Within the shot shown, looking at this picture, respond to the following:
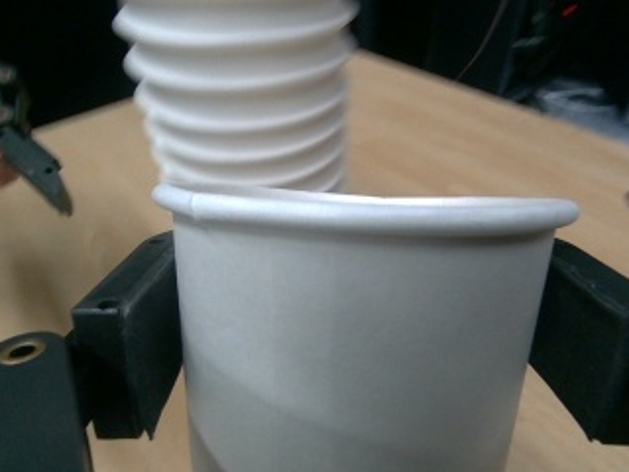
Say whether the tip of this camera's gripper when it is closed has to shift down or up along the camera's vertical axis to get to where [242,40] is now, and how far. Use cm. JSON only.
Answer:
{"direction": "up", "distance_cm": 7.2}

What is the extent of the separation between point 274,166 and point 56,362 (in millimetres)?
119

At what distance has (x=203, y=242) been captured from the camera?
6.3 cm

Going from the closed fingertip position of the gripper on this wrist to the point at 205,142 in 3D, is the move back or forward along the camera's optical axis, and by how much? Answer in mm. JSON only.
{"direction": "forward", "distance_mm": 50}

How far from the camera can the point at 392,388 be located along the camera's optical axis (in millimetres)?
62

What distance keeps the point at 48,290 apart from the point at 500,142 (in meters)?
0.450

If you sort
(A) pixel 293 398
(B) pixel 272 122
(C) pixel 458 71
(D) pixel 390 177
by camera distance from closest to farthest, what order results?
(A) pixel 293 398 < (B) pixel 272 122 < (D) pixel 390 177 < (C) pixel 458 71

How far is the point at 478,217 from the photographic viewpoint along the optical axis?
2.12 inches

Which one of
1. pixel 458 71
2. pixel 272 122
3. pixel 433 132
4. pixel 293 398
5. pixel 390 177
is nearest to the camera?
pixel 293 398

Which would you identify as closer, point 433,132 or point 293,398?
point 293,398

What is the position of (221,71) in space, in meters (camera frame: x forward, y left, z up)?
(0.148, 0.033, 0.057)

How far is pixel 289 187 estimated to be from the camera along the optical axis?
0.582 feet

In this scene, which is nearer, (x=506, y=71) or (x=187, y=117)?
(x=187, y=117)

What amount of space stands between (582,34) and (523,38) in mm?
324

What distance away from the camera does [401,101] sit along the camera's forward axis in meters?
0.547

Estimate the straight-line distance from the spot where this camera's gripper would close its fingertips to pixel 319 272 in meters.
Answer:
0.056

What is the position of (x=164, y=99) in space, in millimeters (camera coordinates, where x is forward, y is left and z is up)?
(161, 57, 52)

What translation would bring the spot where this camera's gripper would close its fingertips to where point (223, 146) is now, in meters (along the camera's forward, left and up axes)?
(0.050, 0.042, 0.041)

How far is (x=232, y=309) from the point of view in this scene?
0.208ft

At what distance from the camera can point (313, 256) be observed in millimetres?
56

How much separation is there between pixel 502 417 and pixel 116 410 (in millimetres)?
65

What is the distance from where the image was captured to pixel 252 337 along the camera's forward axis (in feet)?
0.207

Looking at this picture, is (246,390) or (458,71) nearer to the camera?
(246,390)

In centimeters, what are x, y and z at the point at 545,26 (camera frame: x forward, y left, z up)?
(173.2, -93.5, 84.9)

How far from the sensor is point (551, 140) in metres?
0.459

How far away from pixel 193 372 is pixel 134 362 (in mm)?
11

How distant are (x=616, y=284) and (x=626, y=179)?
0.408 metres
